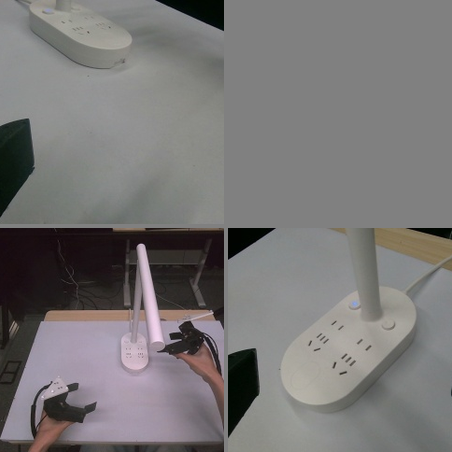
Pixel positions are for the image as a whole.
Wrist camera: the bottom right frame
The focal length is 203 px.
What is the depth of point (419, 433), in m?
0.19
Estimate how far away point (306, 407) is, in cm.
22.7
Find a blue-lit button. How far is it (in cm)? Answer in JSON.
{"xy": [353, 304], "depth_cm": 25.2}
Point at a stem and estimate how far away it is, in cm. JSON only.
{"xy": [364, 270], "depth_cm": 18.0}
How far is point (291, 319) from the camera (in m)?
0.31
